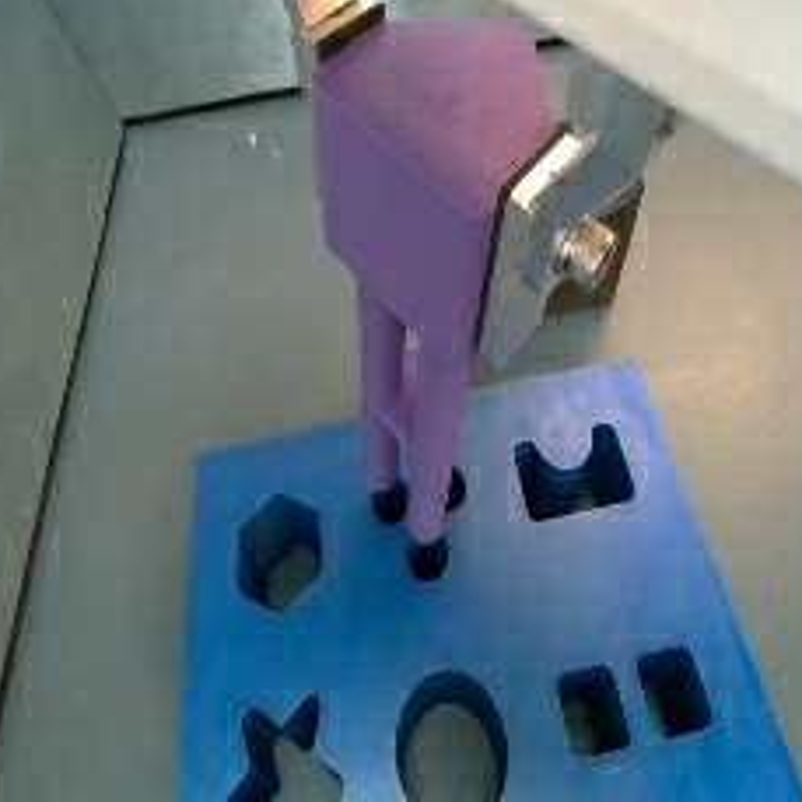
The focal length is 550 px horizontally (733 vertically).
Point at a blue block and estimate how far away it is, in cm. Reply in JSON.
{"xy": [614, 618], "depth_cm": 22.6}
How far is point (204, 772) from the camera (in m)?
0.213
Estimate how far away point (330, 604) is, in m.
0.239
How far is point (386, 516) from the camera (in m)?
0.276
